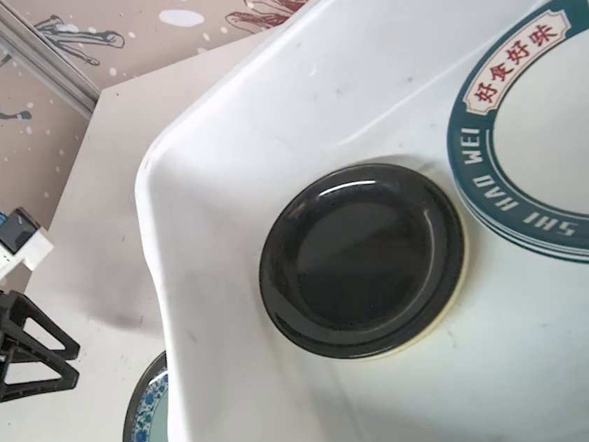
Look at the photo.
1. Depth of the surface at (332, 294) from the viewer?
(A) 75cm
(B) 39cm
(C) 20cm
B
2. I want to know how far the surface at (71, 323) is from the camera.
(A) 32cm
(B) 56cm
B
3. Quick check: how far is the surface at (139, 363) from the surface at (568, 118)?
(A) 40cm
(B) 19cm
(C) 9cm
A
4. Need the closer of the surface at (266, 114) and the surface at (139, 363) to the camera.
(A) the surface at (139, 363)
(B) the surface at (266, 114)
B
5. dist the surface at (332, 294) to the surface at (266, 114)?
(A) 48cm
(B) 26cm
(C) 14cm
C
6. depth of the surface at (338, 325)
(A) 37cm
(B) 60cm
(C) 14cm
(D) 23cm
A
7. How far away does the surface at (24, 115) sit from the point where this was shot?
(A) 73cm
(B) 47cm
A
